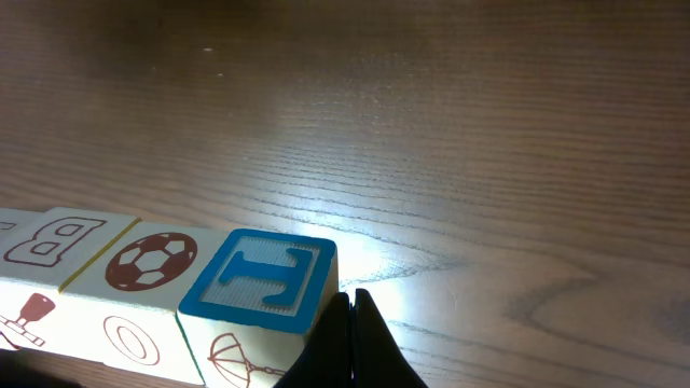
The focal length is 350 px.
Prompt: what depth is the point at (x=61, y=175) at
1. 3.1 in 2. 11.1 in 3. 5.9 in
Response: 2

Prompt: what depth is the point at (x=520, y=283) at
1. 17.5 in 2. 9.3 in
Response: 2

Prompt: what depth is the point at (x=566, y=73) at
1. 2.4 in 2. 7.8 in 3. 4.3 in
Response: 2

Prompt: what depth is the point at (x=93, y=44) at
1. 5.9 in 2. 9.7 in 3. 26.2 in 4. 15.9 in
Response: 2

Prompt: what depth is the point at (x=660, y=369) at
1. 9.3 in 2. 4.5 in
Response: 1

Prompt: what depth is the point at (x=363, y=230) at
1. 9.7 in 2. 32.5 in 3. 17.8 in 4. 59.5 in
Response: 1

